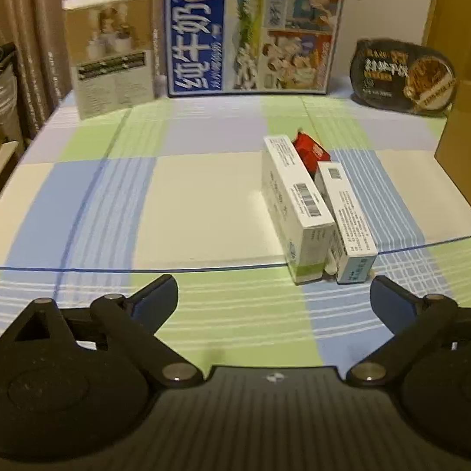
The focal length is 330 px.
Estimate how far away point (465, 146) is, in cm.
35.9
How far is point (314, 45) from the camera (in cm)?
47.7
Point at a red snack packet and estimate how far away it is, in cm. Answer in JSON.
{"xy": [311, 152], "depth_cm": 34.8}
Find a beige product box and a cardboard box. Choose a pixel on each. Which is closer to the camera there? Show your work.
Beige product box: at (303, 222), depth ≈ 22.1 cm
Cardboard box: at (351, 246), depth ≈ 24.9 cm
Comparison: 22.1 < 24.9
Closer: beige product box
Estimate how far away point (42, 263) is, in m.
0.241
